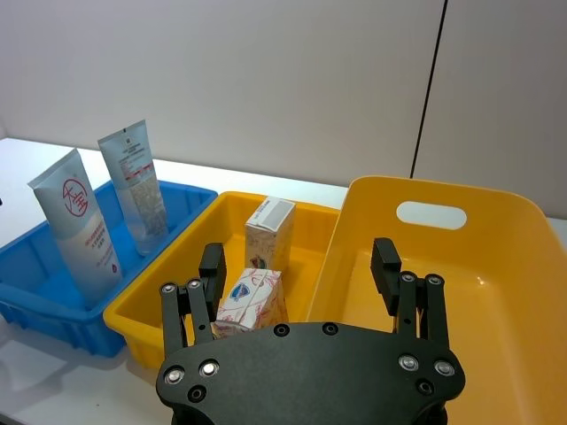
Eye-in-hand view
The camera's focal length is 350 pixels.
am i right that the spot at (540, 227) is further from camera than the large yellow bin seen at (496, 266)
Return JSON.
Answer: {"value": false}
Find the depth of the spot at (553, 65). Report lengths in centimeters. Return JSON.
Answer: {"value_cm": 43.5}
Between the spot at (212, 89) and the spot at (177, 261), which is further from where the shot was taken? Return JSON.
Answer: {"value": "spot at (212, 89)"}
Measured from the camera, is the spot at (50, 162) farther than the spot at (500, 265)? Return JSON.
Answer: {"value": true}
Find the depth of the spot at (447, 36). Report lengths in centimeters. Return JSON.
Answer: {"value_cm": 44.8}
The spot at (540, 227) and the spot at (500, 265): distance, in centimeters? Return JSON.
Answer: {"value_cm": 7.8}
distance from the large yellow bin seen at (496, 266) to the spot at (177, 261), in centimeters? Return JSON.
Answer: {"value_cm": 37.5}
